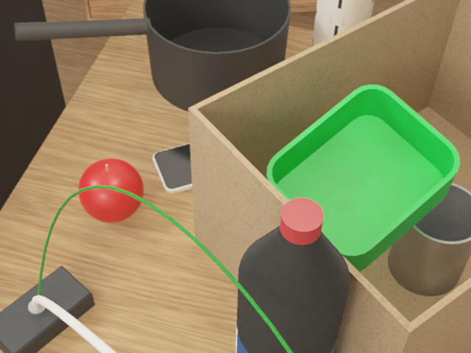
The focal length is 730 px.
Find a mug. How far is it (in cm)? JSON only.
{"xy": [433, 257], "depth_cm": 77.1}
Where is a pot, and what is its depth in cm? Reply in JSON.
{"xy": [194, 31], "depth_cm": 112.7}
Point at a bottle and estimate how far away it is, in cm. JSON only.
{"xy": [292, 285], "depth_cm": 53.3}
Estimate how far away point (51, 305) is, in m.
0.641
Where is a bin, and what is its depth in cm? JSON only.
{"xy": [367, 171], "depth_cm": 79.1}
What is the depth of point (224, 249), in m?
0.810
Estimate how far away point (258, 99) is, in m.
0.763
